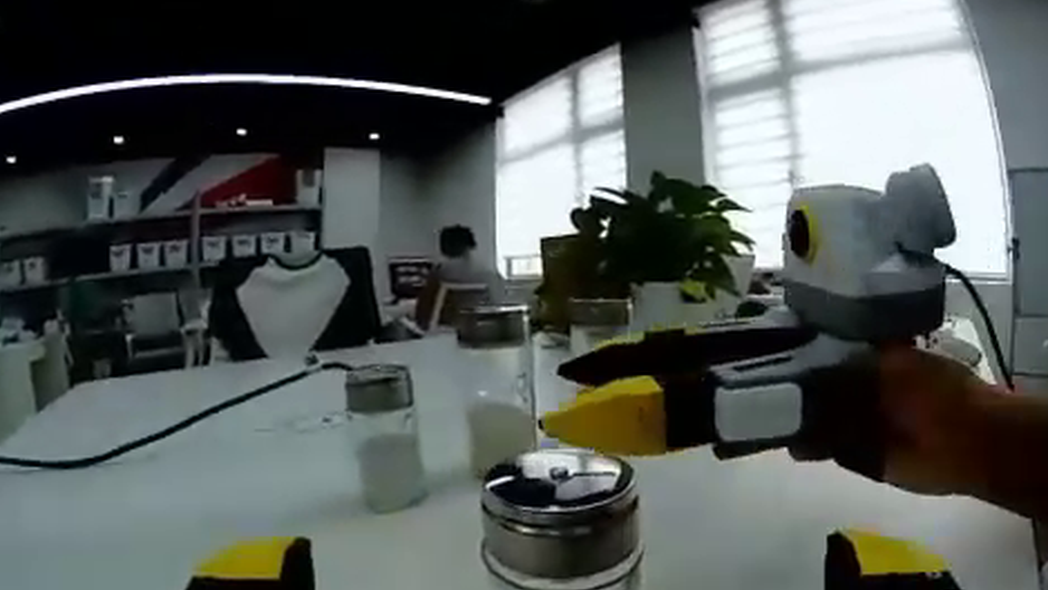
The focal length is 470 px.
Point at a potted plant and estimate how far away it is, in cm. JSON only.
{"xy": [664, 249], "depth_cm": 94.4}
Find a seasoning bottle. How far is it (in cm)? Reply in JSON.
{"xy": [561, 553], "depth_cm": 10.7}
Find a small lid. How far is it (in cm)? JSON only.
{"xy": [376, 389], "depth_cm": 26.3}
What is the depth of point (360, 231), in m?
4.729
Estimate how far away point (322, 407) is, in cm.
50.9
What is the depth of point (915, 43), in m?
1.529
